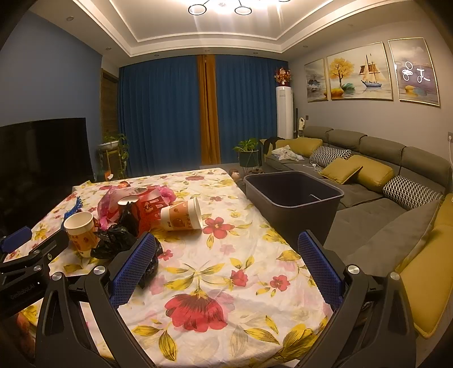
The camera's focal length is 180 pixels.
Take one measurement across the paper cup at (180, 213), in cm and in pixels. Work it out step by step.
True span ≈ 5.6 cm
Edge pixels: (179, 202), (182, 229)
Span in the image = √((182 - 179)² + (229 - 202)²) = 27 px
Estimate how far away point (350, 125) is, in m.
1.916
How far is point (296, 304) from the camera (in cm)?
17.8
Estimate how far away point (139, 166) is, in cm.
320.2
